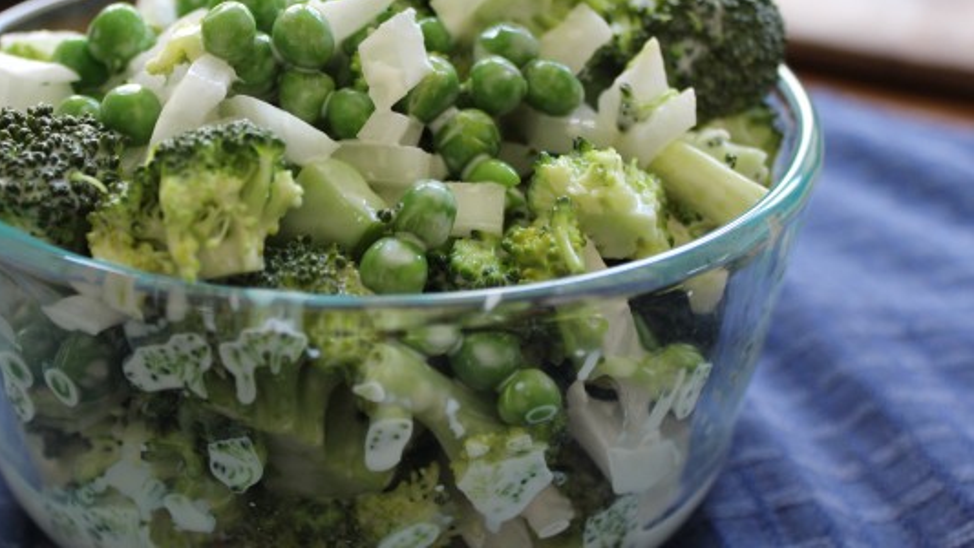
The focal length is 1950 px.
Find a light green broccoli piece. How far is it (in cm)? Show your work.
Location: (198, 205)
Endpoints: (92, 251), (285, 167)
Size in pixels = √((285 - 92)² + (251 - 167)²) = 210 px
Real size ≈ 3.1 cm
Distance from the camera = focal length · real size / size in pixels = 1950 · 3.1 / 210 = 28.8 cm
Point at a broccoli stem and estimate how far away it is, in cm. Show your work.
Location: (424, 395)
Endpoints: (366, 358), (490, 432)
Size in pixels = √((490 - 366)² + (432 - 358)²) = 144 px
Real size ≈ 2.1 cm
Distance from the camera = focal length · real size / size in pixels = 1950 · 2.1 / 144 = 28.4 cm
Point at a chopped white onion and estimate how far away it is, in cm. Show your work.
Location: (282, 128)
Endpoints: (227, 99), (331, 154)
Size in pixels = √((331 - 227)² + (154 - 99)²) = 118 px
Real size ≈ 1.8 cm
Distance from the camera = focal length · real size / size in pixels = 1950 · 1.8 / 118 = 29.7 cm
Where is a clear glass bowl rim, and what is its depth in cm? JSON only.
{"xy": [560, 289], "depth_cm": 27.5}
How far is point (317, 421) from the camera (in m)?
0.281
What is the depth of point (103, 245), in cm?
28.5
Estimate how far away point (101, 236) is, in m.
0.286
